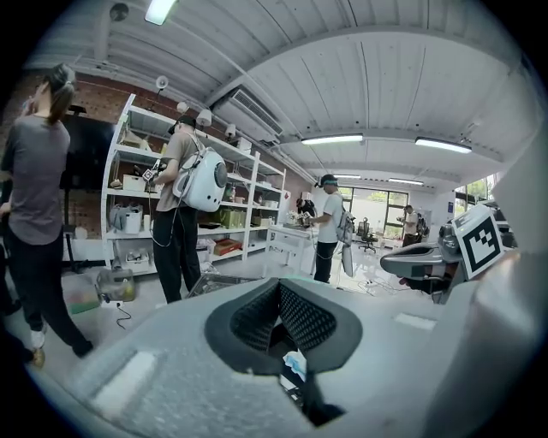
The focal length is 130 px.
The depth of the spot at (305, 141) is 235 cm.
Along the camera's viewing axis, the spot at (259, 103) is 182 cm out.
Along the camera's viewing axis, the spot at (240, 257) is 235 cm out.
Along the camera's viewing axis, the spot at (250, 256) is 247 cm out.
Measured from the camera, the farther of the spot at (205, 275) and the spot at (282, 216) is the spot at (282, 216).
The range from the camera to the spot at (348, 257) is 139 cm.
